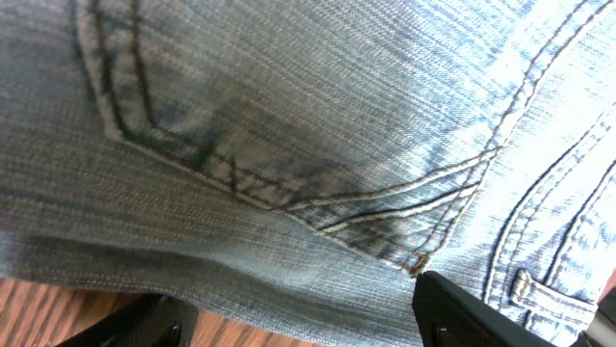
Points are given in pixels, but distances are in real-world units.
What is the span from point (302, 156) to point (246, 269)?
0.122 feet

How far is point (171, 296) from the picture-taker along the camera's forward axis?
79mm

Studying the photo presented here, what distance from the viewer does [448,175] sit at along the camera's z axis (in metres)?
0.10

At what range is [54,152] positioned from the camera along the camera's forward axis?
6.8 cm

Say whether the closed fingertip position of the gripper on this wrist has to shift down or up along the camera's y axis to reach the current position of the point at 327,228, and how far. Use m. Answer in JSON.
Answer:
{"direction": "up", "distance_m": 0.018}

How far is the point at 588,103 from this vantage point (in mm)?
110

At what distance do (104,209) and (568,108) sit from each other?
0.14 metres

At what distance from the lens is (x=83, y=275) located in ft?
0.25

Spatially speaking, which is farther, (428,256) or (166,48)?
(428,256)

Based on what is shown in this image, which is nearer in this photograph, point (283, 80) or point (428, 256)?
point (283, 80)

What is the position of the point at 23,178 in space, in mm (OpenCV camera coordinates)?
(-61, 1, 67)

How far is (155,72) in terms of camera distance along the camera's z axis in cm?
6.8

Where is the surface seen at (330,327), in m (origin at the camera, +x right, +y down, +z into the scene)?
(0.009, 0.053, 0.107)

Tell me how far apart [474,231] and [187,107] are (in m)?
0.10

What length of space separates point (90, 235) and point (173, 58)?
0.04 m

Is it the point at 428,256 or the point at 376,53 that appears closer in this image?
the point at 376,53

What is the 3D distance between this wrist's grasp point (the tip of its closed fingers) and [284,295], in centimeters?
0.9

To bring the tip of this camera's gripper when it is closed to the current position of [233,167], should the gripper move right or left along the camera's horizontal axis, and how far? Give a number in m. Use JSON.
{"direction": "left", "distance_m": 0.018}

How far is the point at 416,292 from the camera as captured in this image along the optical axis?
0.311 feet

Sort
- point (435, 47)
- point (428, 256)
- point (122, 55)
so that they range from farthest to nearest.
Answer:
point (428, 256), point (435, 47), point (122, 55)

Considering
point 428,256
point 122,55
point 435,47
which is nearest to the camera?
point 122,55

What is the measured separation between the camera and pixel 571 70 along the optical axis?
0.338ft

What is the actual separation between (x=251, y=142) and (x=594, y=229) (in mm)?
148

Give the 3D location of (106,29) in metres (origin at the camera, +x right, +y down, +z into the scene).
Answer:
(-0.041, -0.029, 0.063)

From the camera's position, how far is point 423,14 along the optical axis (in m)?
0.08

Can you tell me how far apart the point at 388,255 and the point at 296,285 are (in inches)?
1.23

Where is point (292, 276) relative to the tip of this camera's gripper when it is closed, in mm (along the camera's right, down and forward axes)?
(-4, -3, 1)
